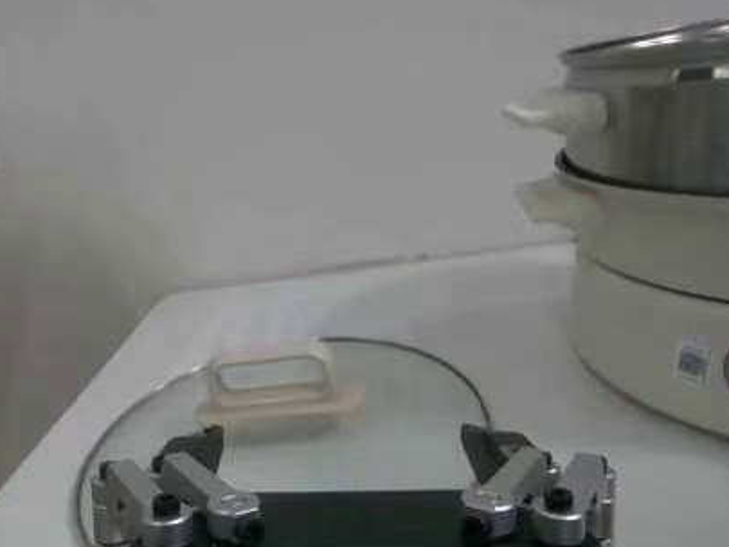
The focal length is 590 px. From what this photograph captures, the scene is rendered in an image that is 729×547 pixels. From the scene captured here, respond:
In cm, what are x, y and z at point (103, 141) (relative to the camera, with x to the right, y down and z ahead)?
(-30.6, -15.4, 67.2)

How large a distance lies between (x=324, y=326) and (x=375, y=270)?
0.146 meters

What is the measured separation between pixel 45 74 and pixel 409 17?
409 mm

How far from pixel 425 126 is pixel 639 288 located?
0.368 metres

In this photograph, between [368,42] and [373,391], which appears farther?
[368,42]

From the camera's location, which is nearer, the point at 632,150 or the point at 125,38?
the point at 632,150

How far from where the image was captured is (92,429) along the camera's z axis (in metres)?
0.446

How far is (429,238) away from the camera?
0.712 m

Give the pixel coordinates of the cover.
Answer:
[292,416]

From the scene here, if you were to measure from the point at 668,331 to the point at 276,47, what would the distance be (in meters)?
0.484

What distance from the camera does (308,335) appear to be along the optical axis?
56.1cm

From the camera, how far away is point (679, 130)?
0.309 metres

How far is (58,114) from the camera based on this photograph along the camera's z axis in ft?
2.170

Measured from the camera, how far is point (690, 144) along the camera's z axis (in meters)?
0.307

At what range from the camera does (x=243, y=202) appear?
27.44 inches

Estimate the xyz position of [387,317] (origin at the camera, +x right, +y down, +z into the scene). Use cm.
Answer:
(2.1, 4.3, 57.9)

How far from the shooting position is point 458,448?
14.69 inches

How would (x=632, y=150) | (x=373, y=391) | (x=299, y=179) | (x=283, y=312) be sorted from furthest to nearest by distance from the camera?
(x=299, y=179), (x=283, y=312), (x=373, y=391), (x=632, y=150)
